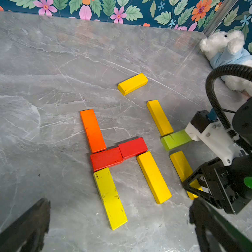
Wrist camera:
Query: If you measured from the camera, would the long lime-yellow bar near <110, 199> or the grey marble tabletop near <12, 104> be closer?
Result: the long lime-yellow bar
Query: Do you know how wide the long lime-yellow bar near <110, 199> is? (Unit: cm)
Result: about 2.9 centimetres
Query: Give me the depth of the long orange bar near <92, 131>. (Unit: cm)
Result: about 29.5 centimetres
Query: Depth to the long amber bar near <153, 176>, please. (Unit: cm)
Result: about 28.8 centimetres
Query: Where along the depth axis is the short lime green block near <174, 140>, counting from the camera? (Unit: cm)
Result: about 34.4 centimetres
